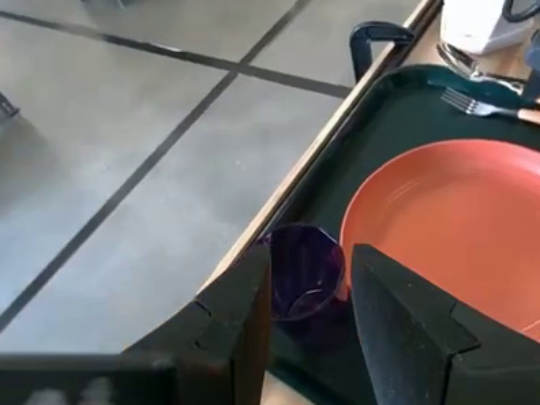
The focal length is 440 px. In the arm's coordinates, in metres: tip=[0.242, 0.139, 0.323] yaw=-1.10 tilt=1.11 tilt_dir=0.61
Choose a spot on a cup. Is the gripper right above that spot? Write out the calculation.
Cup: at (303, 267)
Spot straight below the gripper: below the image
Gap right in the image ≈ -0.063 m
Gap up in the image ≈ 0.174 m
Image right, in the arm's axes = (cos(yaw), sin(yaw)) = (cos(-1.10), sin(-1.10)) = (0.454, -0.891)
Image up, in the arm's axes = (-sin(yaw), cos(yaw)) = (0.891, 0.454)
Move = gap right * image right + gap up * image up = -0.063 * (0.454, -0.891) + 0.174 * (0.891, 0.454) = (0.126, 0.135) m
Goal = tip + move = (0.242, 0.139) + (0.126, 0.135) = (0.368, 0.274) m
Length of the move = sqrt(0.126^2 + 0.135^2) = 0.185 m
Lined up (within 0.02 m)? 0.185 >= 0.02, so no
